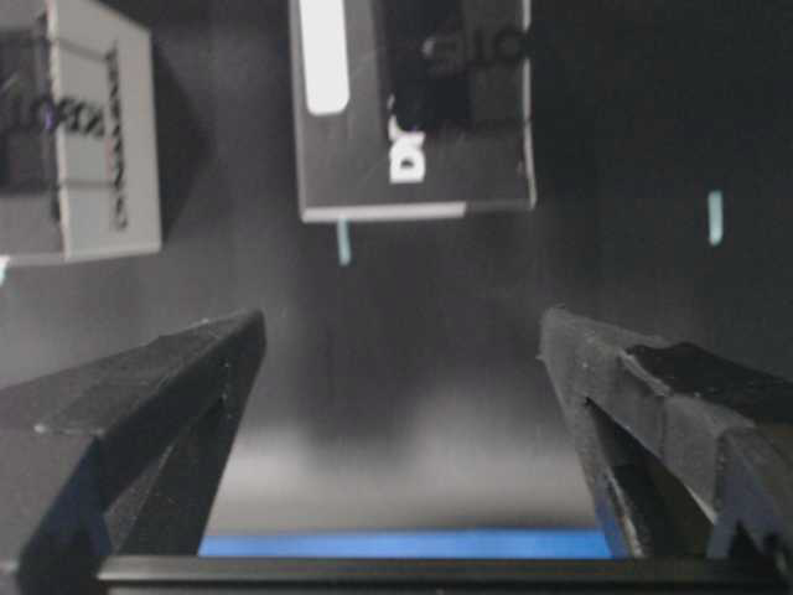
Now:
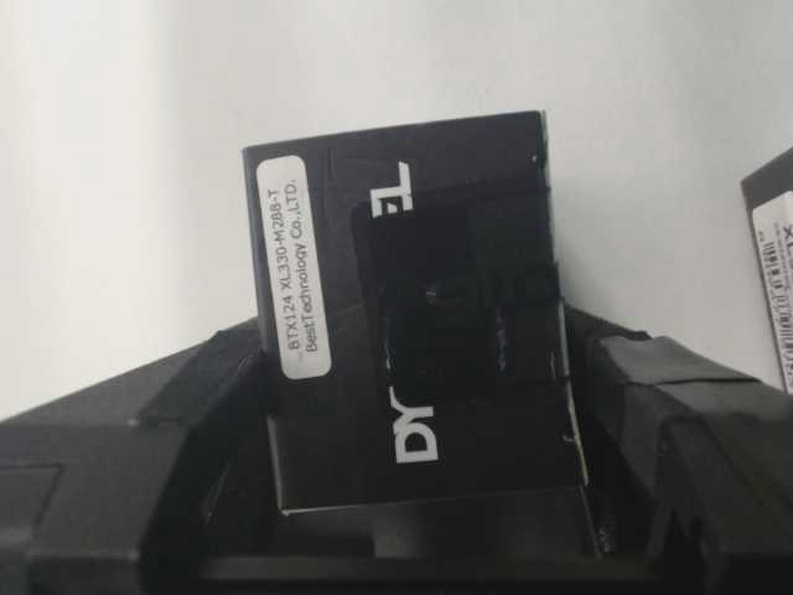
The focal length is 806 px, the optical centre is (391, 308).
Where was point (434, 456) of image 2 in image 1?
moved
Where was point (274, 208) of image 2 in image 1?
out of view
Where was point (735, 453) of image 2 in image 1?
on the gripper
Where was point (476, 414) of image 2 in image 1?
moved
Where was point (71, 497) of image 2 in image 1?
on the gripper
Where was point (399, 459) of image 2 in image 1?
moved
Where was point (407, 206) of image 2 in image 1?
out of view
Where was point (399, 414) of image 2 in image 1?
moved
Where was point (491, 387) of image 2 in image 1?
moved
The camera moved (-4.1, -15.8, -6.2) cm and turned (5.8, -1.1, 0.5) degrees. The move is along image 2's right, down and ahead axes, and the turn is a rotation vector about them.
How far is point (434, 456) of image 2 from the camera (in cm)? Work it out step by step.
Match in image 1: it moved, so can't triangulate
Depth: about 11.5 cm
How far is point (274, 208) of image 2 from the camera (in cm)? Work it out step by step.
Match in image 1: out of view, so can't triangulate
Depth: about 11.8 cm
